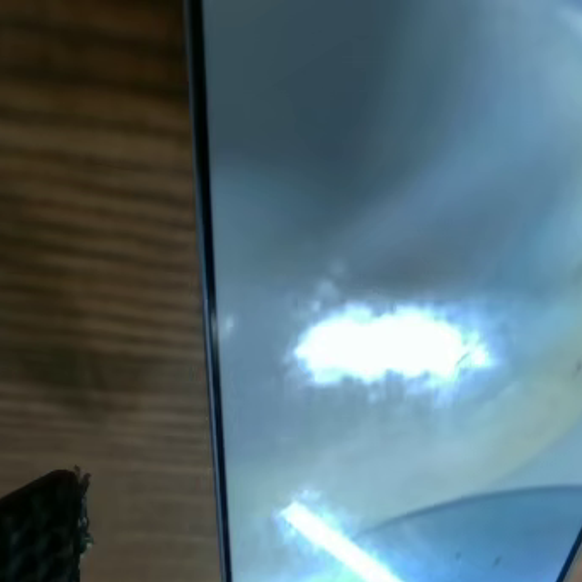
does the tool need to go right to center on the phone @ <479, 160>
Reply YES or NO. YES.
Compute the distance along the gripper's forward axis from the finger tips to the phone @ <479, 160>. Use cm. 0.6 cm.
